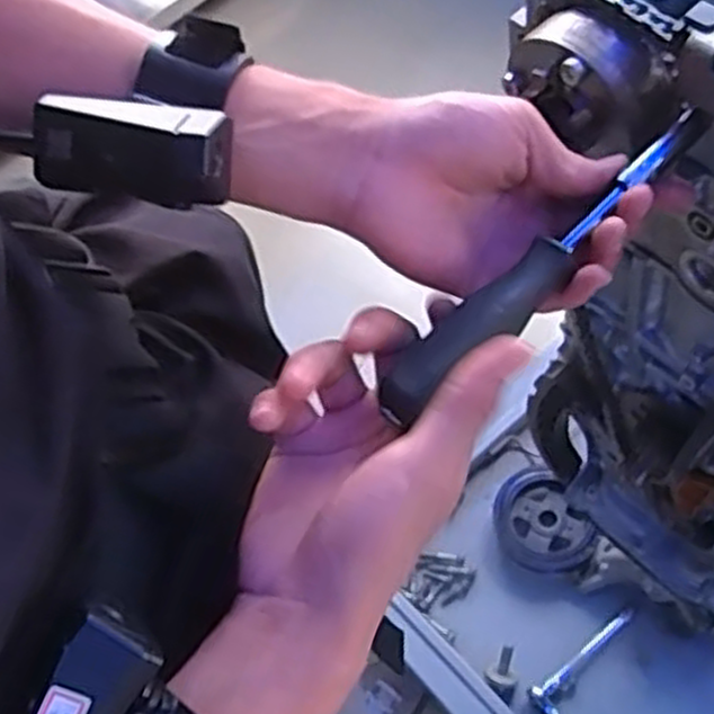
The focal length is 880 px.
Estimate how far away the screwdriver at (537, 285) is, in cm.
36.4
